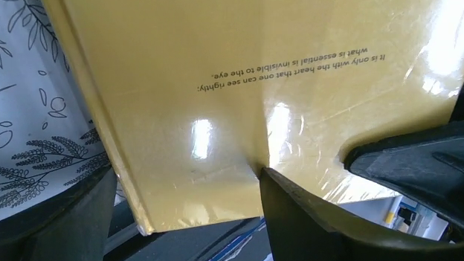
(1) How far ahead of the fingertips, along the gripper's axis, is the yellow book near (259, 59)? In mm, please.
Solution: roughly 12 mm
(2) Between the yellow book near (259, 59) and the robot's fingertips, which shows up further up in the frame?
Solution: the yellow book near (259, 59)
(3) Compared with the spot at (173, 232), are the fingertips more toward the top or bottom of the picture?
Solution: top
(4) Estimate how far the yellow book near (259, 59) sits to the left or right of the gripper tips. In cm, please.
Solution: right 2.5 cm
